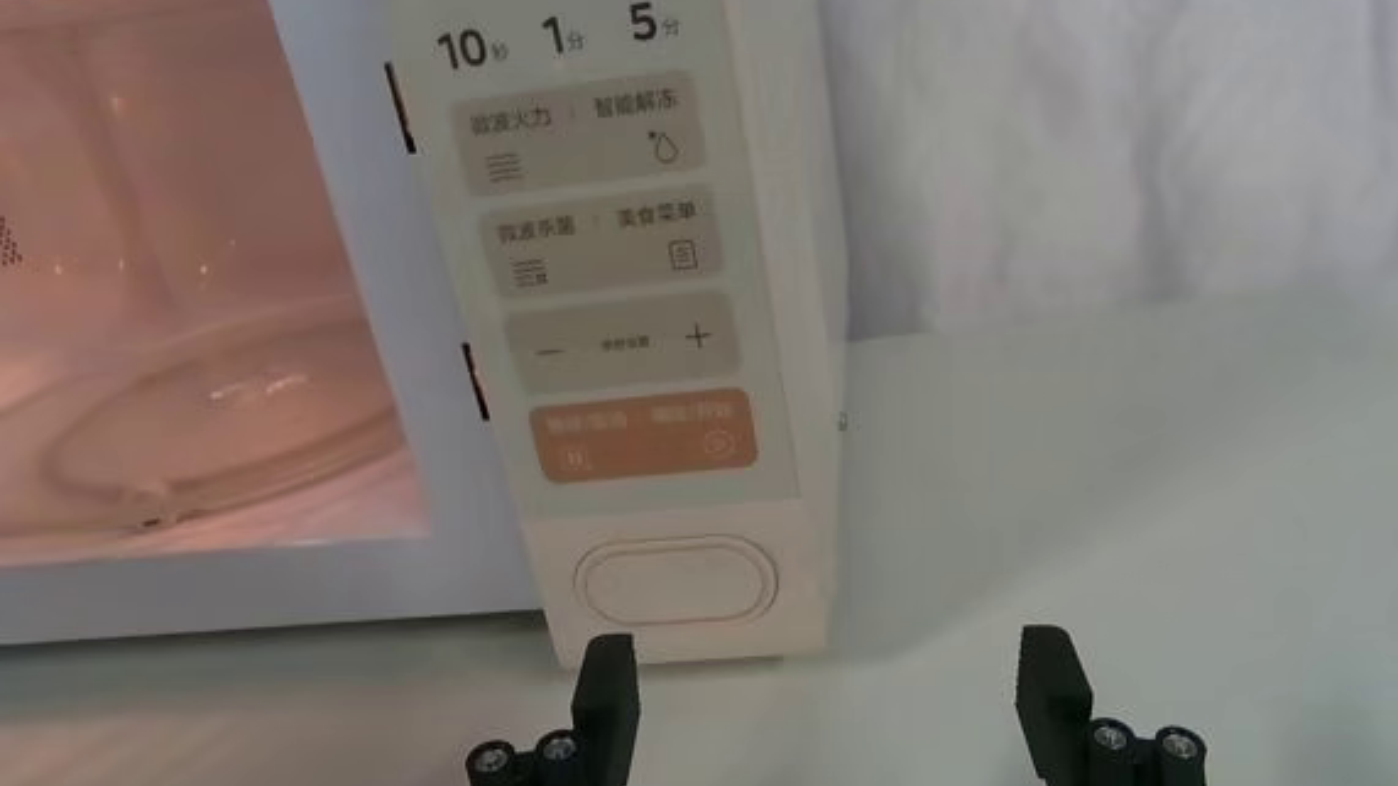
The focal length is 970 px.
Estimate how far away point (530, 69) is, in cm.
21.8
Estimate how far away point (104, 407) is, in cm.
45.7
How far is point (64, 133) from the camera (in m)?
0.52
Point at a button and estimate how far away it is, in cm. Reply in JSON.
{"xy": [679, 581], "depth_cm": 26.7}
